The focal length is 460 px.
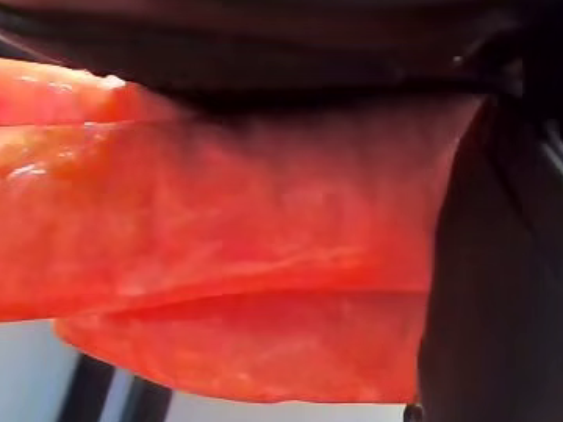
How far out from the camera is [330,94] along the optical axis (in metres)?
0.073

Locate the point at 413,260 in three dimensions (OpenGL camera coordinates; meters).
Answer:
(0.020, -0.008, -0.070)

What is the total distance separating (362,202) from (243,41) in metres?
0.030

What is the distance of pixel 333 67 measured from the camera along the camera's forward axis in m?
0.061

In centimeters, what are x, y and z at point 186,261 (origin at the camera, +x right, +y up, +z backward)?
(-1.4, -0.8, -7.6)

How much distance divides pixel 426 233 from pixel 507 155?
0.78 inches

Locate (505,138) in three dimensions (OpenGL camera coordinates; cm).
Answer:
(2.7, 0.9, -5.3)

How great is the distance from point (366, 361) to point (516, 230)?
4.2 cm

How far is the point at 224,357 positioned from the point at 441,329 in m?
0.040

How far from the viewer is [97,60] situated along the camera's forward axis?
2.59 inches

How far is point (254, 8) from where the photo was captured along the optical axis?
50 millimetres

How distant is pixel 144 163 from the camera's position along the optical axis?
0.076 meters

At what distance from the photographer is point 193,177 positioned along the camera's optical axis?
0.075 meters

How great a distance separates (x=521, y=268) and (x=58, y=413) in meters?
0.616

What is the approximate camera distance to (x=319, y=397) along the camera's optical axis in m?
0.087

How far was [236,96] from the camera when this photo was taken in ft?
0.251

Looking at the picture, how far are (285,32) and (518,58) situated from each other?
30mm

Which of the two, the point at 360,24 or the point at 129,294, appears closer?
the point at 360,24

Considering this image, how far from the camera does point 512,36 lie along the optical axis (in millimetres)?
52

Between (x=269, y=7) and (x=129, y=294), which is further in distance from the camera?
(x=129, y=294)
